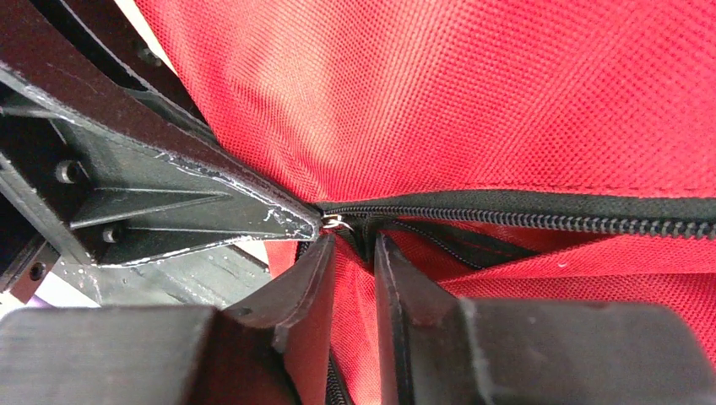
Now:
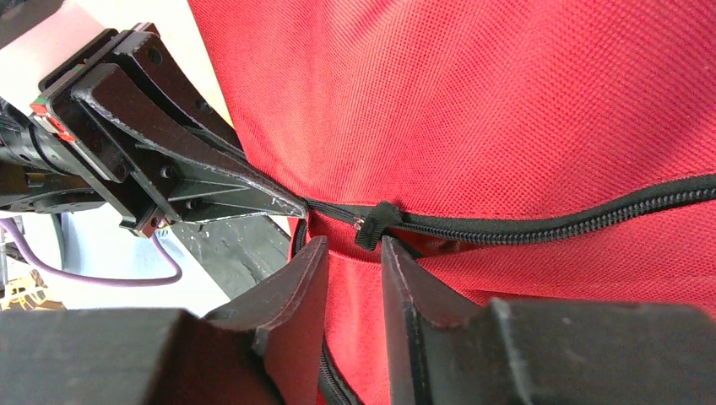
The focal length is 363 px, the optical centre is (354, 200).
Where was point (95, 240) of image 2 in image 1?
out of view
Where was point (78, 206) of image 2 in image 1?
out of view
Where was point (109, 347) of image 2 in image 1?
on the gripper
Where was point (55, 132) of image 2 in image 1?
out of view
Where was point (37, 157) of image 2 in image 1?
out of view
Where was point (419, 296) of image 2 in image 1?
on the gripper
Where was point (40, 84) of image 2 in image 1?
out of view
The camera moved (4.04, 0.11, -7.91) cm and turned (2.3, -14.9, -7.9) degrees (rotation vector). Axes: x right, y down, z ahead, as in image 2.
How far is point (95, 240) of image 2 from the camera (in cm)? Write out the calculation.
Match in image 1: out of view, so can't triangulate
Depth by eye ≈ 58.5 cm
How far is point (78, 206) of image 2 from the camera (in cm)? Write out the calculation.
Match in image 1: out of view, so can't triangulate
Depth by eye ≈ 33.3 cm
